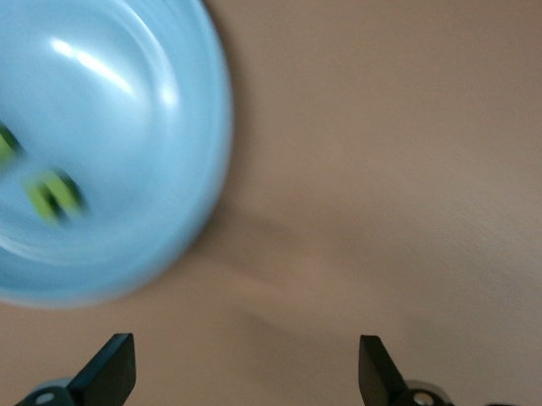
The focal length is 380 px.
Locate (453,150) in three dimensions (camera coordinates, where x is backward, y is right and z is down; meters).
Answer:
(-0.203, 0.097, -0.028)

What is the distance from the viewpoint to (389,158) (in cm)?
20.5

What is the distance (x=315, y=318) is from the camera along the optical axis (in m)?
0.22

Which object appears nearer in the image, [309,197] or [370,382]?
[370,382]

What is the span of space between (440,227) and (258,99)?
0.12m

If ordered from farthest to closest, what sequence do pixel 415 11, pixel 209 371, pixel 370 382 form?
pixel 209 371 > pixel 415 11 > pixel 370 382

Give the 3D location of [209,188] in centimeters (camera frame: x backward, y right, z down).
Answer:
(-18.9, -3.1, -0.7)

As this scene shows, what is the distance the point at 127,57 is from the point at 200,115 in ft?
0.17

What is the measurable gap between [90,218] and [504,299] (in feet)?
0.78

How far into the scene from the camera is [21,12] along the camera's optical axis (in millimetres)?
198

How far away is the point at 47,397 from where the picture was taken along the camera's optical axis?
10.2cm

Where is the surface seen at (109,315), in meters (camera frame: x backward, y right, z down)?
(-0.226, -0.097, 0.067)

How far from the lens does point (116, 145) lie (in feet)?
0.67

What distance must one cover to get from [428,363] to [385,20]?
19.3 cm

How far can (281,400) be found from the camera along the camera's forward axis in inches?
9.03

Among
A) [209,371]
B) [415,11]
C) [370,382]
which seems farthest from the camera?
[209,371]

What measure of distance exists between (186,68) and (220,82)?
0.02 m

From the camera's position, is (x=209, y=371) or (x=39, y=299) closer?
(x=39, y=299)

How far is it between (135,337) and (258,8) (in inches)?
7.81

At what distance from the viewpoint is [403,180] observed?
0.21 m

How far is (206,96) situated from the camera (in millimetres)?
188

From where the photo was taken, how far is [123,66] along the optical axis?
0.20m

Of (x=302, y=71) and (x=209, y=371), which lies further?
(x=209, y=371)
